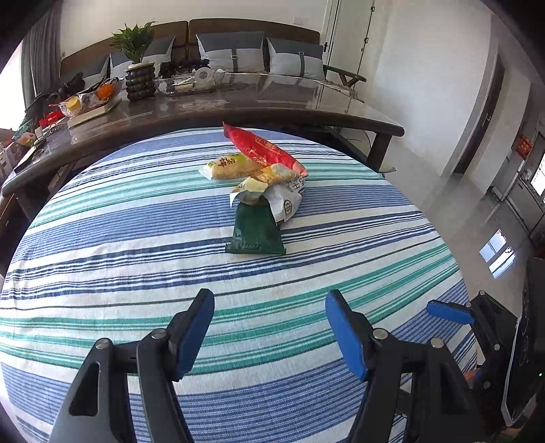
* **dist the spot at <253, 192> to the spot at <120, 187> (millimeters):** 201
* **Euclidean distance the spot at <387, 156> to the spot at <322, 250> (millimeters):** 1803
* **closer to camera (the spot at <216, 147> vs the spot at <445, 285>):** spot at <445, 285>
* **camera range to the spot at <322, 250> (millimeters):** 206
